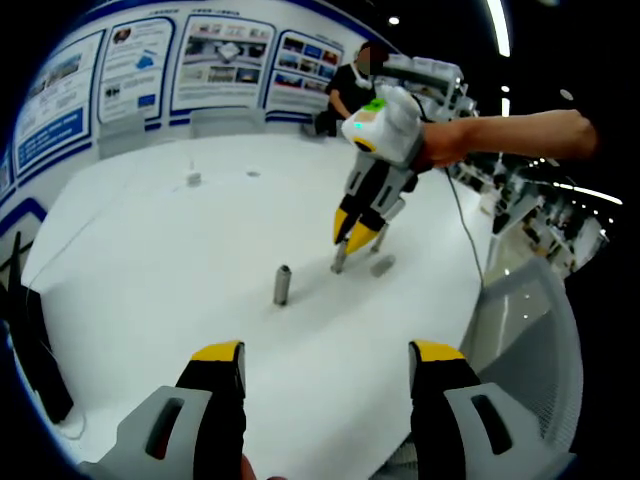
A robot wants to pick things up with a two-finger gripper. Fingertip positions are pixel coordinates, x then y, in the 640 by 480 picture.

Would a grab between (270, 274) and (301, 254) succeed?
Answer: No

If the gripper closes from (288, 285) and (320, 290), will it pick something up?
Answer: No

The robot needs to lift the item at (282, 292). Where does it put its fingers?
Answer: [[265, 285], [298, 290]]

